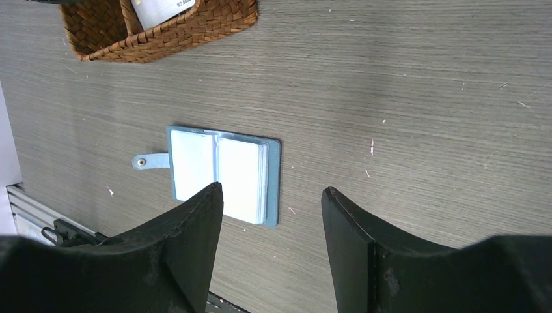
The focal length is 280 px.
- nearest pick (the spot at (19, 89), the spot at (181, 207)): The spot at (181, 207)
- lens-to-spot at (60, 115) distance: 19.3 inches
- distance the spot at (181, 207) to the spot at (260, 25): 9.1 inches
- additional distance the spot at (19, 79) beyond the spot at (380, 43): 11.3 inches
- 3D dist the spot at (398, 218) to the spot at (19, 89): 27.3 inches
